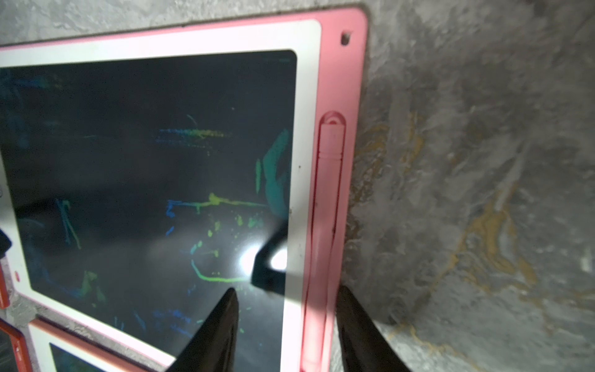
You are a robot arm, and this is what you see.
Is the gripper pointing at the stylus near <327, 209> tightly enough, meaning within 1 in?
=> nope
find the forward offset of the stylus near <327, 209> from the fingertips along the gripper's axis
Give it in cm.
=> 1.2 cm
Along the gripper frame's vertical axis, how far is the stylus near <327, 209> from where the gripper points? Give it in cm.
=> up by 3.9 cm
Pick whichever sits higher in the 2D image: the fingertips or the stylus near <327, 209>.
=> the stylus near <327, 209>
